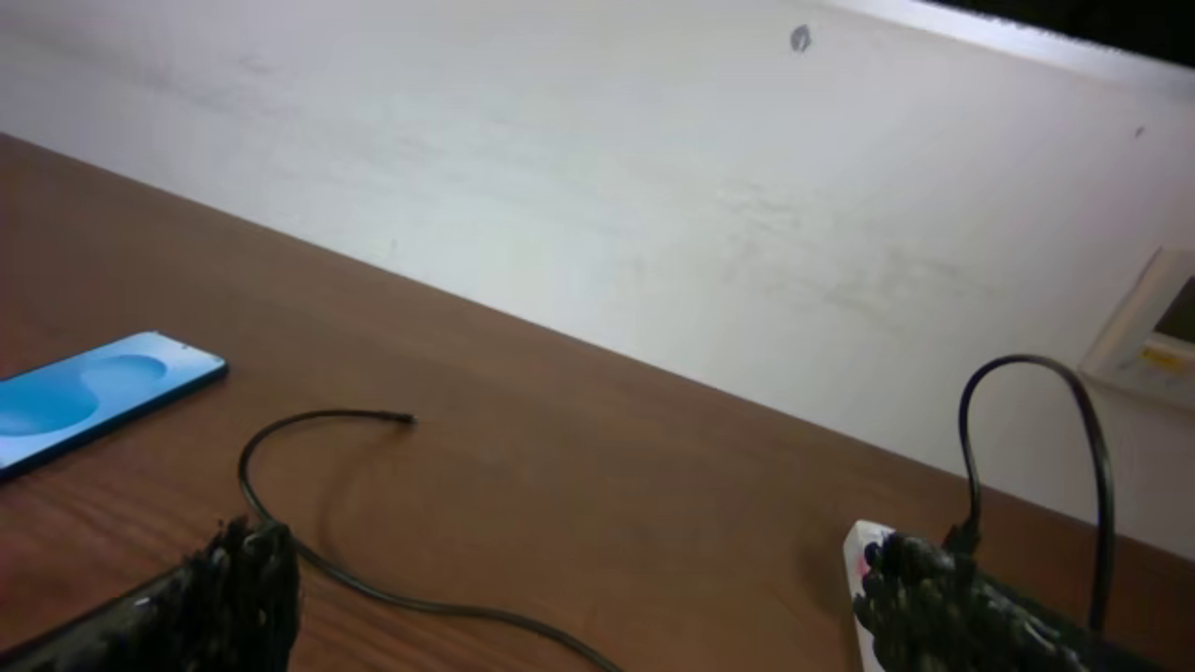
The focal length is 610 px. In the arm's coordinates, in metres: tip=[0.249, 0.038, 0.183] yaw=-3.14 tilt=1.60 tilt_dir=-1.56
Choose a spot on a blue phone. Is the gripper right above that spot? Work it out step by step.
Blue phone: at (68, 400)
Going straight down, the gripper lands: below the image
Offset right in the image: about -0.277 m
Offset up in the image: about 0.236 m
Image right, in the arm's axes = (cos(yaw), sin(yaw)) = (cos(-3.14), sin(-3.14)) = (-1.000, -0.002)
Image up, in the arm's axes = (-sin(yaw), cos(yaw)) = (0.002, -1.000)
Move = offset right * image right + offset up * image up = -0.277 * (-1.000, -0.002) + 0.236 * (0.002, -1.000) = (0.277, -0.235) m
New position = tip + move = (0.249, 0.038) + (0.277, -0.235) = (0.526, -0.197) m
Length of the move = sqrt(0.277^2 + (-0.235)^2) = 0.363 m
Lined up (within 0.02 m)? 0.363 >= 0.02, so no
